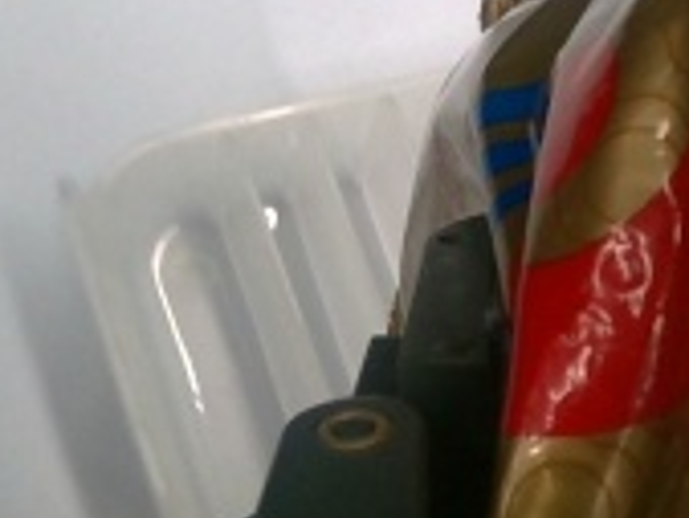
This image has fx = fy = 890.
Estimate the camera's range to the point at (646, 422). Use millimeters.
Around 64 mm.
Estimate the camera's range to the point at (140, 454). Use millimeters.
Around 286 mm.
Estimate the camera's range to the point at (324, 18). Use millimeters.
Around 334 mm.
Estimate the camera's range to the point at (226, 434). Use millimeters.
Around 291 mm.
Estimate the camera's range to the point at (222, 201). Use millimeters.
Around 308 mm.
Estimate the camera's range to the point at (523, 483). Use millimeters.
Around 67 mm.
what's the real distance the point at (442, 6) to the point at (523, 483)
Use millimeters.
That's roughly 301 mm.
